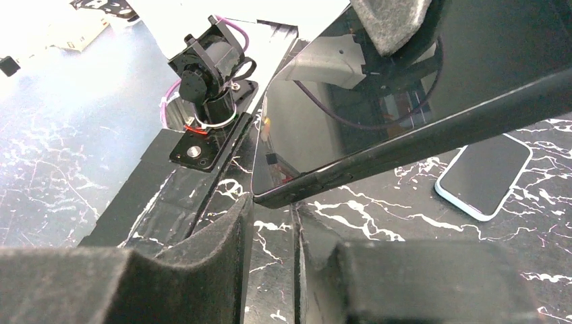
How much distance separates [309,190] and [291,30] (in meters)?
0.60

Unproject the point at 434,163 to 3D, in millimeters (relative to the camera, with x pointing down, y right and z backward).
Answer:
(-2, 208, -410)

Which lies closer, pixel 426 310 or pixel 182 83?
pixel 426 310

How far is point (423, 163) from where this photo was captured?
1.346 feet

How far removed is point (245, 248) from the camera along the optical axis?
4.95 inches

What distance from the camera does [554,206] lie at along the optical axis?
365mm

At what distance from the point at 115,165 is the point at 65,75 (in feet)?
0.93

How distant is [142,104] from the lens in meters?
0.51

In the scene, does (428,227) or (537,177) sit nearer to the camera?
(428,227)

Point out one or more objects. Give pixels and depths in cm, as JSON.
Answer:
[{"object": "glossy screen", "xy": [405, 88], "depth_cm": 7.7}]

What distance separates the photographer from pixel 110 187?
0.41 metres

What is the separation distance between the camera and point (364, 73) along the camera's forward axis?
0.303 feet

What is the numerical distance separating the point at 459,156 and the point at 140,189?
44.0 cm

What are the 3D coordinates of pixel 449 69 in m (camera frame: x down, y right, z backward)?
(-0.022, 0.038, -0.067)

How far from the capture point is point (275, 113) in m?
0.14

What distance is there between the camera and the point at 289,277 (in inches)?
12.84

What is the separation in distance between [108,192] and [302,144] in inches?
15.23

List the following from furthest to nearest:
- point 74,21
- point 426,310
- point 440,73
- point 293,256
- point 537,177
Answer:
1. point 74,21
2. point 537,177
3. point 293,256
4. point 440,73
5. point 426,310
